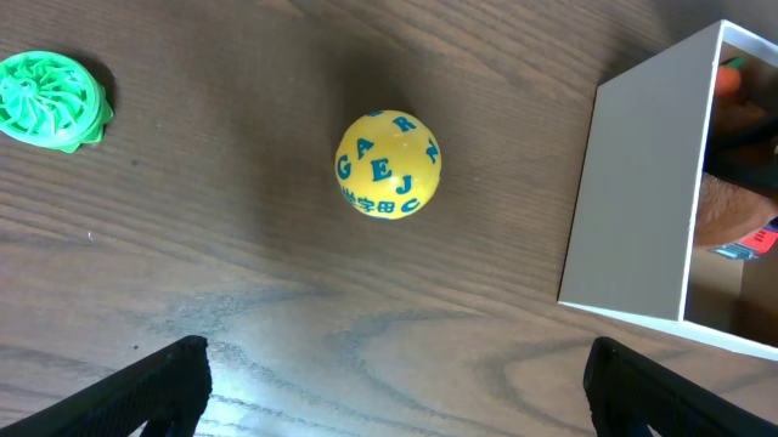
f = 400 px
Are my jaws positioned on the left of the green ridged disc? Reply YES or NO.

NO

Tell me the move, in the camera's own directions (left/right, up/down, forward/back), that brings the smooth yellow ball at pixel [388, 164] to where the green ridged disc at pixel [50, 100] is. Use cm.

18.2 cm left, 3.4 cm up, 0.6 cm back

